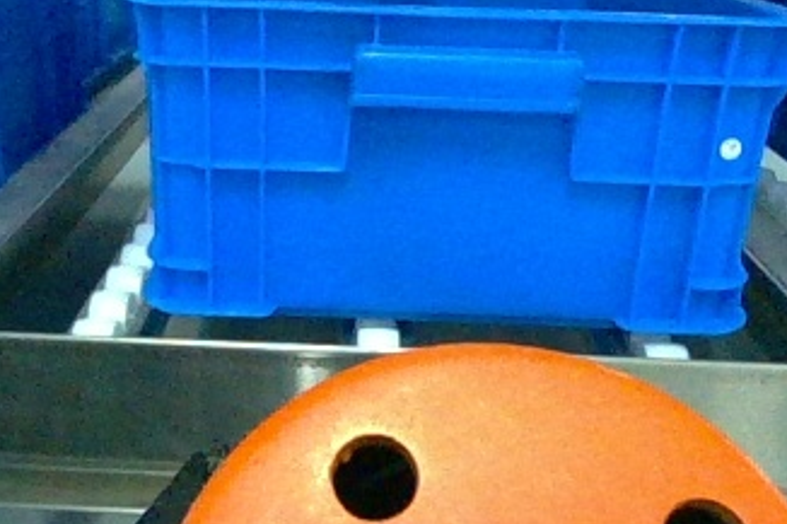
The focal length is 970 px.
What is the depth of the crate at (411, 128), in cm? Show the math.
True size ≈ 29.5 cm
Endpoints: (153, 118), (763, 142)
Size in pixels = sqrt((763 - 153)^2 + (142 - 118)^2) = 610 px
Distance = focal length * true size / size in pixels = 970 * 29.5 / 610 = 46.9 cm
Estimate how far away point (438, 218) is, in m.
0.482
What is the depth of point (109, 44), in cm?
109.8
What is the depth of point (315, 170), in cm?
46.7
